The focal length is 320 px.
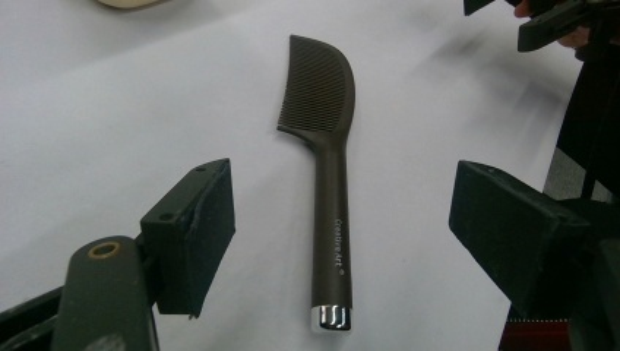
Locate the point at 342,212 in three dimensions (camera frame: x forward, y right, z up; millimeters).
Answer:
(168, 18, -20)

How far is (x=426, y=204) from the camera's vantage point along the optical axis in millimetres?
213

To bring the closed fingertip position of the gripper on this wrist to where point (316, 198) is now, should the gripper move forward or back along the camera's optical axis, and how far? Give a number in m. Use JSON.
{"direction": "forward", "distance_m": 0.064}

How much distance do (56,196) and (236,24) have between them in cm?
17.3

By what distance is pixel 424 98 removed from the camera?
27.4cm

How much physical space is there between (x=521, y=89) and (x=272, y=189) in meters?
0.303

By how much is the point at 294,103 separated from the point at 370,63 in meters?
0.099

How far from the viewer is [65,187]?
0.488ft

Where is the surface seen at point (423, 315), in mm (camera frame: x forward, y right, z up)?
(173, 63, -77)

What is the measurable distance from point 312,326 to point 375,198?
0.300 ft

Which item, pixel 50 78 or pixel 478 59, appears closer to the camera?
pixel 50 78

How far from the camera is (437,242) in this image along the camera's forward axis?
0.659 ft

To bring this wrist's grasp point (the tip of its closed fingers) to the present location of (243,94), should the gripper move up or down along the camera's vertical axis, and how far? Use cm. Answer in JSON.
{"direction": "up", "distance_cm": 6.1}

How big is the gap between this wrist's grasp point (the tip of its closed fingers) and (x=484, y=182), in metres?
0.046

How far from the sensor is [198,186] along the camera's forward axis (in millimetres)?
82

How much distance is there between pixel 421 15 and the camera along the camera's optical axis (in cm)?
34.7

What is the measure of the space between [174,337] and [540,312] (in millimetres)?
131

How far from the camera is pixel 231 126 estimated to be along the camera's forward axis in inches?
7.71

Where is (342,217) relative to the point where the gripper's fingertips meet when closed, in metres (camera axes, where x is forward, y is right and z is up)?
(0.054, 0.007, -0.016)

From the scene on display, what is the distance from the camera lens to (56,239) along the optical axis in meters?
0.137

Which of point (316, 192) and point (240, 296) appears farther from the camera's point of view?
point (316, 192)

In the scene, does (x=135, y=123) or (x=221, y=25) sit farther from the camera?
(x=221, y=25)

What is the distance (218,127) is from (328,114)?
0.073 metres

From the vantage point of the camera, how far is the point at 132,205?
0.506 ft

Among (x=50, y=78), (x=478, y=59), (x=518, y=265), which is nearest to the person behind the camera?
(x=518, y=265)

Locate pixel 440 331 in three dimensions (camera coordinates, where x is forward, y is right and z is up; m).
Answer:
(0.172, 0.072, -0.086)

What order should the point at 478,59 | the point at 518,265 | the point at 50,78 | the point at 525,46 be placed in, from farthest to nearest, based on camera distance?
the point at 478,59 > the point at 525,46 > the point at 50,78 > the point at 518,265
